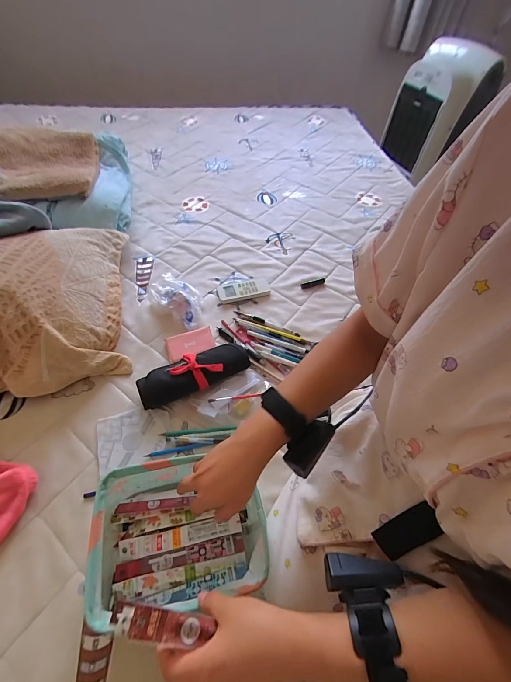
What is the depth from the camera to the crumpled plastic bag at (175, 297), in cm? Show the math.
Opposite edges: (151, 284), (200, 320)
Actual span across the line of sight ≈ 14.2 cm
Apparent span = √((200 - 151)² + (320 - 284)²) = 61 px
Focal length ≈ 310 px
Depth = focal length × actual span / apparent span = 310 × 14.2 / 61 = 72.2 cm
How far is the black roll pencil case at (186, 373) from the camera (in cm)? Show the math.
Opposite edges: (139, 395), (246, 352)
Actual span across the line of sight ≈ 22.5 cm
Apparent span = √((246 - 139)² + (395 - 352)²) = 115 px
Depth = focal length × actual span / apparent span = 310 × 22.5 / 115 = 60.7 cm
